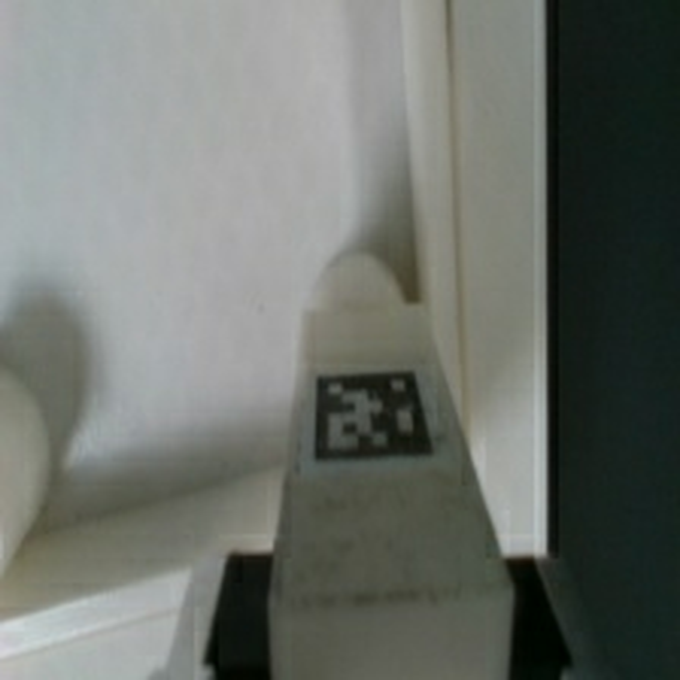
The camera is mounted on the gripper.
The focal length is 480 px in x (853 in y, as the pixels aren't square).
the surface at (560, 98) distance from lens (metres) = 0.138
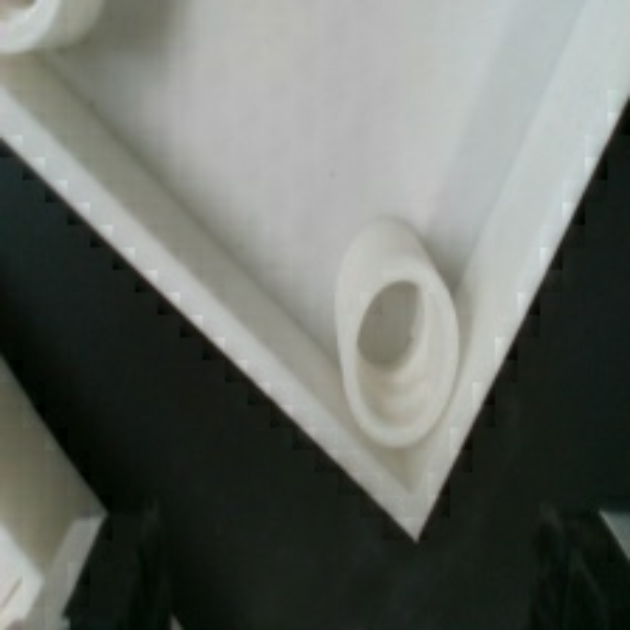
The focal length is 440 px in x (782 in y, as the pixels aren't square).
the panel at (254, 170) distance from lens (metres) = 0.137
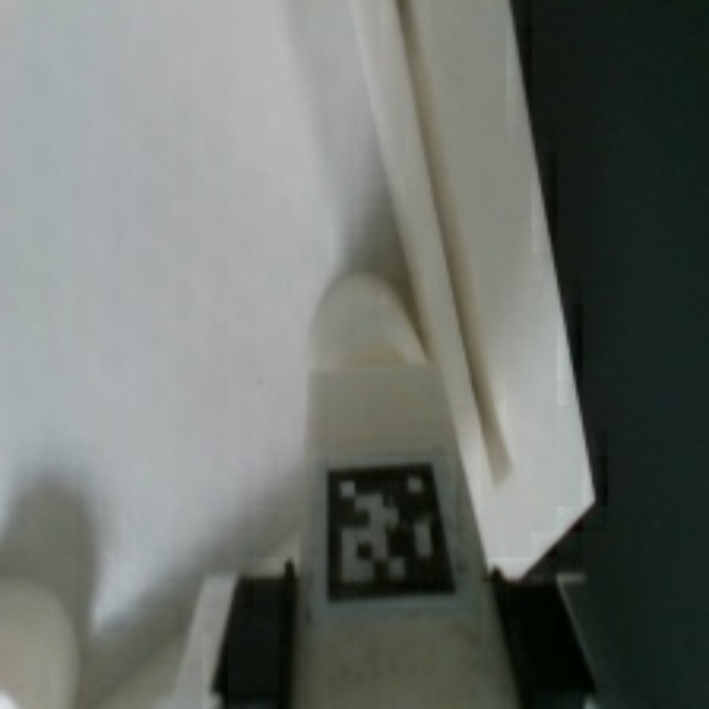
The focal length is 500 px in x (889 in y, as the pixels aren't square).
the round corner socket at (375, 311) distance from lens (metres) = 0.136
